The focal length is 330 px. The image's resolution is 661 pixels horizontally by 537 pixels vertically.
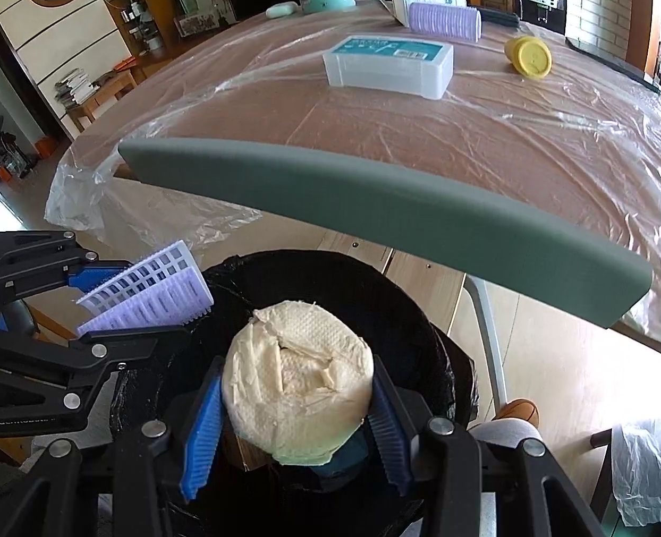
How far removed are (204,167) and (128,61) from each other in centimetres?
283.4

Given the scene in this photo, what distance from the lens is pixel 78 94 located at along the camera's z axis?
5.135ft

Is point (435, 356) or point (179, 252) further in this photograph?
point (435, 356)

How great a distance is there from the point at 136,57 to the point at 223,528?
121.28 inches

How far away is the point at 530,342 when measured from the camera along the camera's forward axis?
2.739ft

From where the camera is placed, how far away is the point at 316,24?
1.056 ft

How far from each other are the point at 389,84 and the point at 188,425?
0.210m

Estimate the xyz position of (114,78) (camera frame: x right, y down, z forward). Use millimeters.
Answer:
(-1558, -1470, 1756)

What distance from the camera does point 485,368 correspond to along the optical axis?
0.808m

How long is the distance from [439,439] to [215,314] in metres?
0.232

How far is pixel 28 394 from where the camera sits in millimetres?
76

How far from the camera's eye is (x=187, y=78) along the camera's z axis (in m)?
0.284

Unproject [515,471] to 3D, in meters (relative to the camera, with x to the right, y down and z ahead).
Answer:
(0.049, 0.050, 0.062)

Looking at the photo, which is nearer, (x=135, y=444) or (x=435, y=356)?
(x=135, y=444)

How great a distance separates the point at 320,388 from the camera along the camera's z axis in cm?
9.8

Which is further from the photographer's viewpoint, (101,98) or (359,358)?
(101,98)

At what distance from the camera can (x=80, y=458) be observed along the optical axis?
54 millimetres

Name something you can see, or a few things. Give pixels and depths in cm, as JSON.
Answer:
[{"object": "plastic sheet", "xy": [500, 111], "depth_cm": 16.6}]
